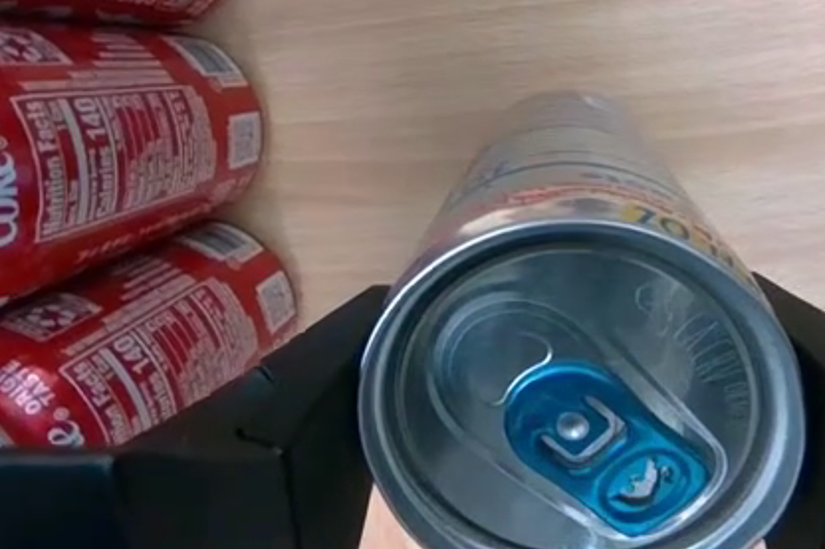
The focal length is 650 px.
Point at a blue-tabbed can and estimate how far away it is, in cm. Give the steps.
Location: (582, 361)
Edge pixels: (377, 324), (780, 324)
Size in pixels = 780 - 377 = 403 px
True size ≈ 4.6 cm
Distance = focal length × true size / size in pixels = 650 × 4.6 / 403 = 7.4 cm
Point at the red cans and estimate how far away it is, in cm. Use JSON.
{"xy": [70, 169], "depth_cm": 13.6}
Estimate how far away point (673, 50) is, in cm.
20.8
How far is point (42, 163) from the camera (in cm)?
12.9
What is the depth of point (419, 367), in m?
0.081
